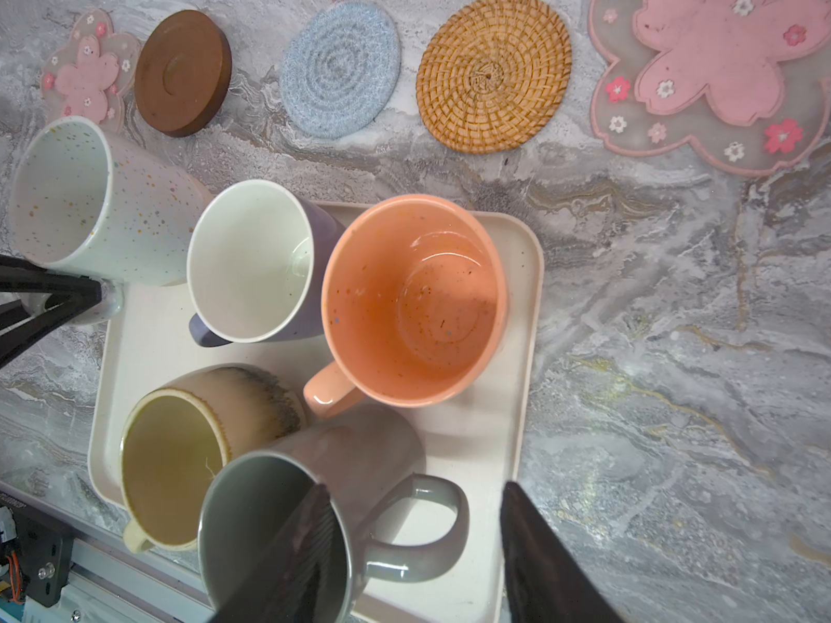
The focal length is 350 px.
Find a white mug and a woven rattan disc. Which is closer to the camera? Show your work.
White mug: pixel (104, 208), depth ~ 20.2 cm
Woven rattan disc: pixel (498, 57), depth ~ 24.6 cm
Compare the depths: 20.2 < 24.6
Closer: white mug
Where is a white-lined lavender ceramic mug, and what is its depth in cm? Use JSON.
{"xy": [263, 243], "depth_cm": 24.1}
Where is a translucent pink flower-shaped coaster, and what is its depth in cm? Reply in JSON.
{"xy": [720, 74], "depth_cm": 20.9}
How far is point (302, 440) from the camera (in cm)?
17.2
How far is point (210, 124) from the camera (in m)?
0.328
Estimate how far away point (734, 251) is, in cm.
20.3
